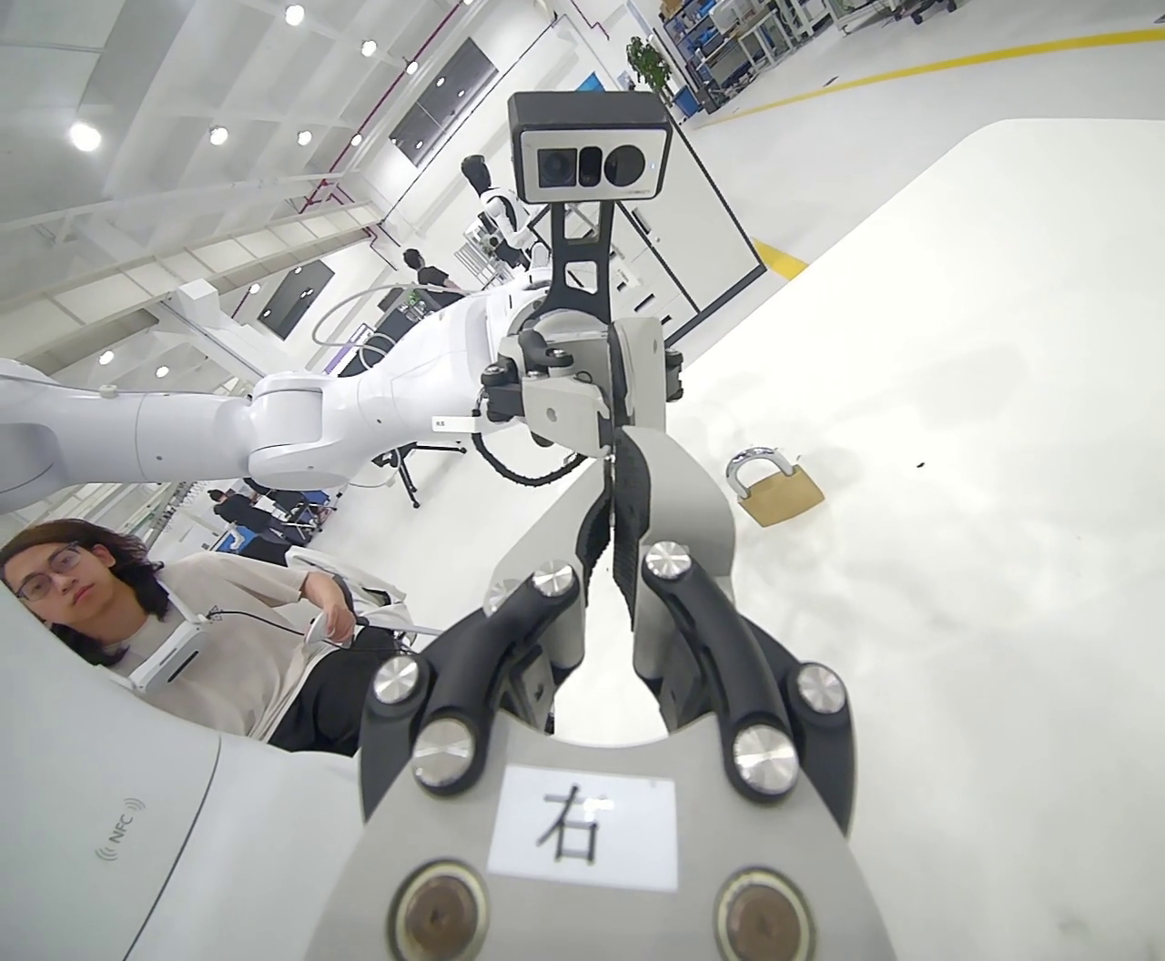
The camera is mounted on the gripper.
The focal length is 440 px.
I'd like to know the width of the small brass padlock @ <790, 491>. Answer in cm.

approximately 4.3 centimeters

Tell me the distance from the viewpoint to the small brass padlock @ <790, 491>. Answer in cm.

approximately 27.7 centimeters

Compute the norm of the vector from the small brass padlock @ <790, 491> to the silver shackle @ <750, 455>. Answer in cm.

approximately 3.5 centimeters

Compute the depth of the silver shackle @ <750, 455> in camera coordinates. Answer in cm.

approximately 27.5 centimeters

